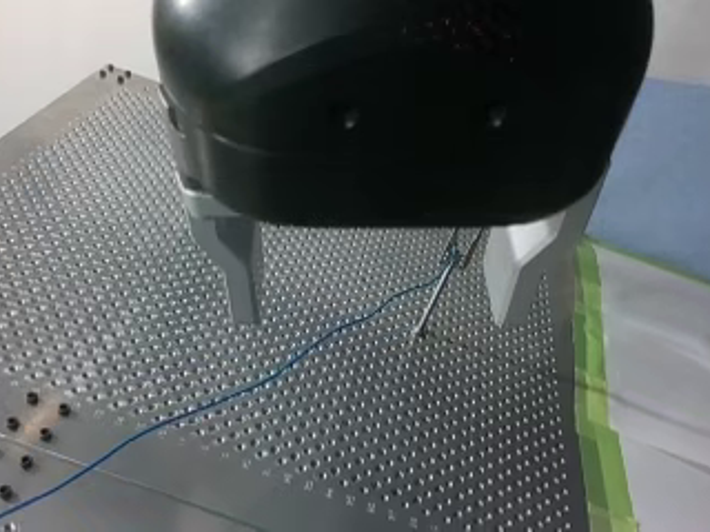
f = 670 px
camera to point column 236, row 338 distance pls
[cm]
I'd estimate 71.6cm.
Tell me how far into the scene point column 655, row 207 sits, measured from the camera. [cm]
129.9cm.
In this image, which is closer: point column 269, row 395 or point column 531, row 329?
It's point column 269, row 395.
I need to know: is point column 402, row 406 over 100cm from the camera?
no
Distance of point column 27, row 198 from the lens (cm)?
Depth: 79.5cm.
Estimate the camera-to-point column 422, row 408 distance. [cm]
The depth is 71.7cm.
